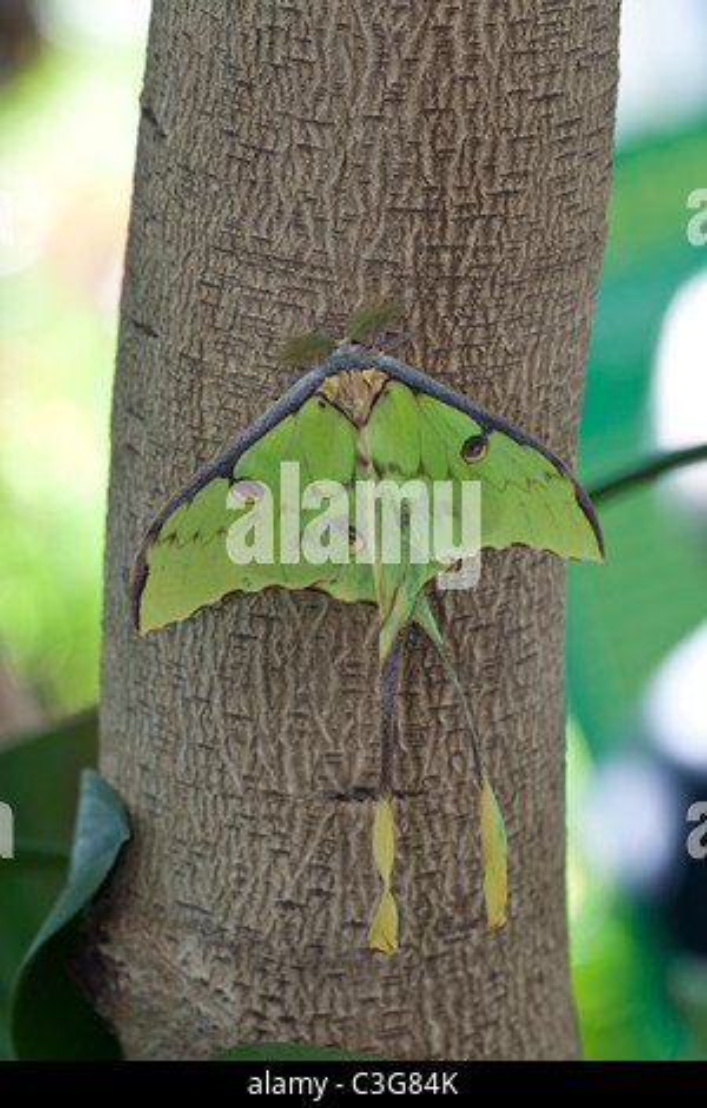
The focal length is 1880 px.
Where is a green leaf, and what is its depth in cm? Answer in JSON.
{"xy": [50, 948], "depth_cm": 48.0}
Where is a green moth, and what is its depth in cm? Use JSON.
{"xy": [364, 529], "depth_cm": 40.3}
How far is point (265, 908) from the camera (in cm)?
45.4
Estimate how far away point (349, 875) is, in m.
0.448
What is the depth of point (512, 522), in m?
0.405
